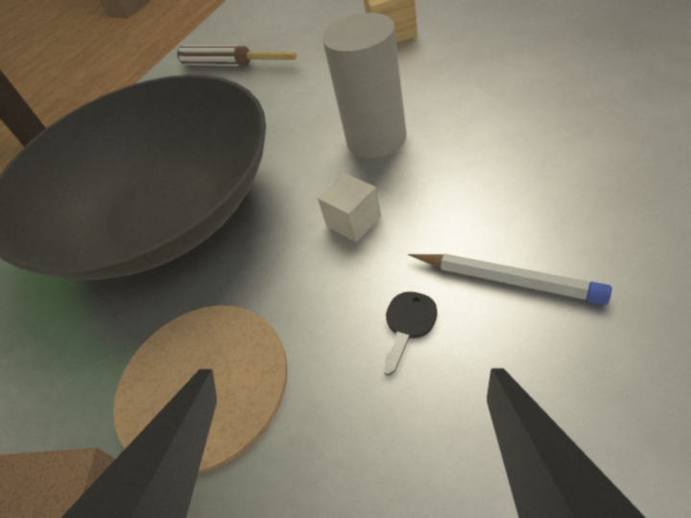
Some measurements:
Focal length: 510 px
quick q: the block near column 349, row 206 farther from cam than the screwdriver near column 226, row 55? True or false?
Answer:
False
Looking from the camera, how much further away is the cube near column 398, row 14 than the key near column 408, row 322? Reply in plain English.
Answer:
The cube near column 398, row 14 is more remote from the camera than the key near column 408, row 322 by 0.163 metres.
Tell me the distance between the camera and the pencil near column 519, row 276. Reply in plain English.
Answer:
The image puts the pencil near column 519, row 276 at a depth of 0.260 metres.
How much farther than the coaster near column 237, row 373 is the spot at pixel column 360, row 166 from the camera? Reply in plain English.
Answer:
In this image, the spot at pixel column 360, row 166 is behind the coaster near column 237, row 373 by roughly 0.089 metres.
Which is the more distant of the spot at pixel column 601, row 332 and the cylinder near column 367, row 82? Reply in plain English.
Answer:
Looking at the spot at pixel column 601, row 332 and the cylinder near column 367, row 82, the one further back is the cylinder near column 367, row 82.
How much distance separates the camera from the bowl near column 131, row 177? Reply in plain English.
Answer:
From where the picture was taken, the bowl near column 131, row 177 is about 0.384 metres away.
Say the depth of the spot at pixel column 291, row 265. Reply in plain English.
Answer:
The spot at pixel column 291, row 265 has a depth from the camera of 0.306 metres.
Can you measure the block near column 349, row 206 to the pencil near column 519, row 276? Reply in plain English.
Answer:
The direct distance between the block near column 349, row 206 and the pencil near column 519, row 276 works out to 0.101 metres.
